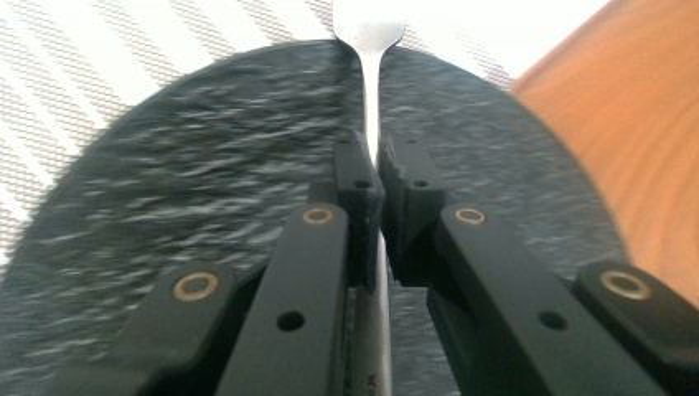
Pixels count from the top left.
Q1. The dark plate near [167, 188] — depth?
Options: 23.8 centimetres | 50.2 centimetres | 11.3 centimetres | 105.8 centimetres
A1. 11.3 centimetres

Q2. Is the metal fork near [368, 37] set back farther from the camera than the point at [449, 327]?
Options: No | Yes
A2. Yes

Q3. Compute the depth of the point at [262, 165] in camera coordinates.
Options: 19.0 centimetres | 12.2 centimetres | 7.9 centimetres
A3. 12.2 centimetres

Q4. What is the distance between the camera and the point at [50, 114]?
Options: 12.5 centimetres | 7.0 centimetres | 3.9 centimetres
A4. 12.5 centimetres

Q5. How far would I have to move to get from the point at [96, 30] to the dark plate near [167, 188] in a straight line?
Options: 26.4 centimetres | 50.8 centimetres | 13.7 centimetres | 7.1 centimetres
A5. 7.1 centimetres

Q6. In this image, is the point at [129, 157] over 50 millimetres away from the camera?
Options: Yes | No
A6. Yes

